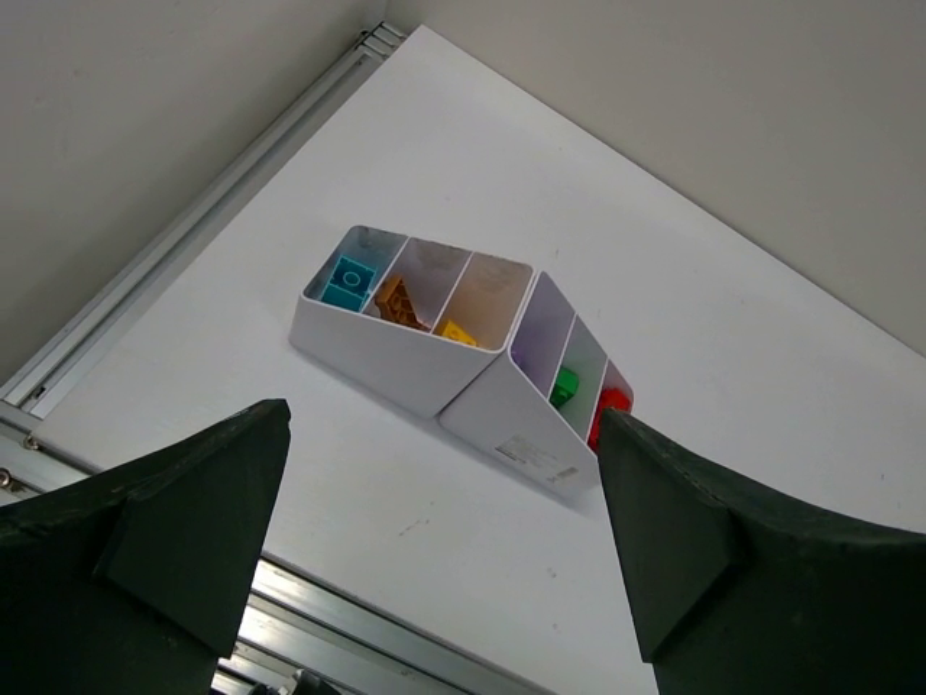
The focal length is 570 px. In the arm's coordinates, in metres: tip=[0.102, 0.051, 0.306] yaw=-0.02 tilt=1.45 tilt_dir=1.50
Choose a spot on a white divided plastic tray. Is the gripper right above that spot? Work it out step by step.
White divided plastic tray: pixel (486, 391)
Spot straight below the gripper: (275, 591)
Error right in the image ~ 0.117 m
Error up in the image ~ 0.135 m
Image right, in the arm's axes = (cos(yaw), sin(yaw)) = (cos(-0.02), sin(-0.02)) = (1.000, -0.020)
Image up, in the arm's axes = (-sin(yaw), cos(yaw)) = (0.020, 1.000)
Move = error right * image right + error up * image up = 0.117 * (1.000, -0.020) + 0.135 * (0.020, 1.000) = (0.120, 0.133) m
Target = tip + move = (0.102, 0.051) + (0.120, 0.133) = (0.222, 0.184) m
Distance to move = sqrt(0.120**2 + 0.133**2) = 0.179 m
Lined up (within 0.02 m)? 0.179 >= 0.02, so no
